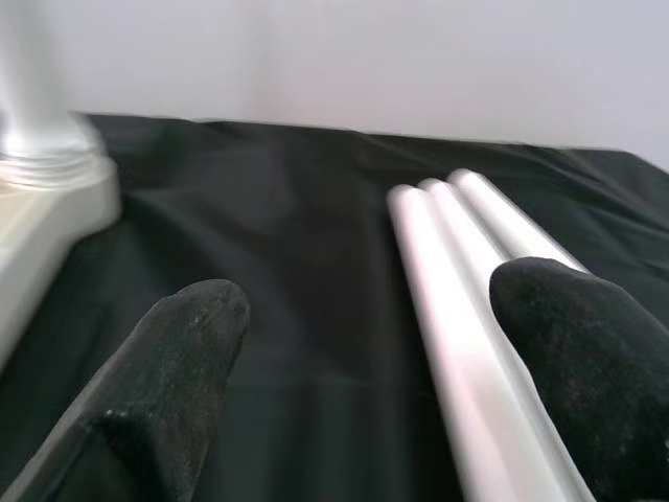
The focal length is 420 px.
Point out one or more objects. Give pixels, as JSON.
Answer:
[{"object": "loose legs", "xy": [470, 303]}]

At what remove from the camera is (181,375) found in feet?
0.216

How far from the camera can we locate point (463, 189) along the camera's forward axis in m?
0.375

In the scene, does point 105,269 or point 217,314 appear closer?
point 217,314

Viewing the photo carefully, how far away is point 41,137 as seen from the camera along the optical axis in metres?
0.244

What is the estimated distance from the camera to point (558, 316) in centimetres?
7.6

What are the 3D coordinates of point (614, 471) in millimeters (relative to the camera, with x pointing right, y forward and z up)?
(42, 64, -34)

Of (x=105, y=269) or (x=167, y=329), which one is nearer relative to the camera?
(x=167, y=329)

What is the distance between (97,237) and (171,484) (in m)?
0.267

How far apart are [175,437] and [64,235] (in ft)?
0.802

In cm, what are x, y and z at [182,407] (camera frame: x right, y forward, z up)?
(-2.4, 6.6, -2.6)

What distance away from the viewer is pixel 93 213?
0.908 ft

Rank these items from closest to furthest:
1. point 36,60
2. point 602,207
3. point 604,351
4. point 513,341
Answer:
point 604,351 < point 513,341 < point 36,60 < point 602,207

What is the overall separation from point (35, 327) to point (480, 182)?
345mm

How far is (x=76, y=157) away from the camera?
0.848 ft

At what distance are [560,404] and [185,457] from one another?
2.55 inches

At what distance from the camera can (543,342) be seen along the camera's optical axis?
0.080 meters

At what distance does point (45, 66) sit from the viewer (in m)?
0.233
